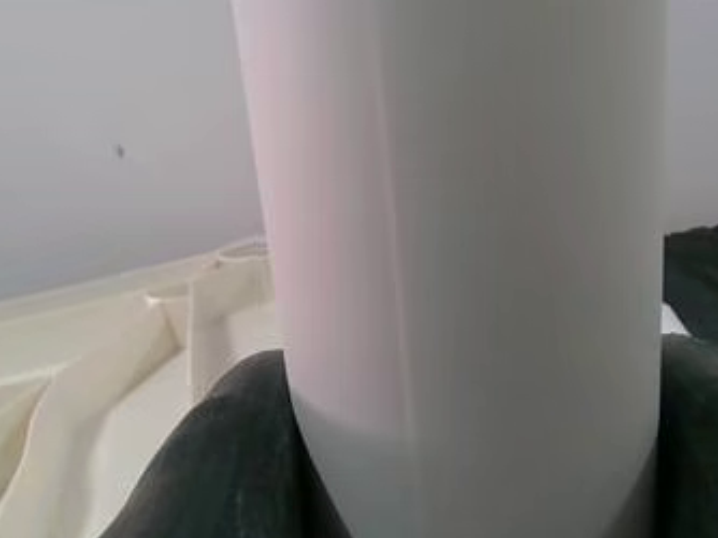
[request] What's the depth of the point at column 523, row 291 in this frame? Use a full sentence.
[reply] The scene depth at the point at column 523, row 291 is 6.5 cm.
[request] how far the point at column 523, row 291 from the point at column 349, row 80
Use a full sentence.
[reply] The distance from the point at column 523, row 291 to the point at column 349, row 80 is 2.0 cm.
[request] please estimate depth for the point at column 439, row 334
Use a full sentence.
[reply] Seen from the camera, the point at column 439, row 334 lies at a depth of 6.6 cm.
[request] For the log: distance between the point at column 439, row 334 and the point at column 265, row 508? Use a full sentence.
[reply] distance from the point at column 439, row 334 to the point at column 265, row 508 is roughly 1.9 cm
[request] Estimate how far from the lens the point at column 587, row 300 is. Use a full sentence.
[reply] The camera sees the point at column 587, row 300 at a depth of 6.7 cm.
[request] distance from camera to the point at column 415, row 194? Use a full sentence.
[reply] The distance from the camera to the point at column 415, row 194 is 6.4 cm.
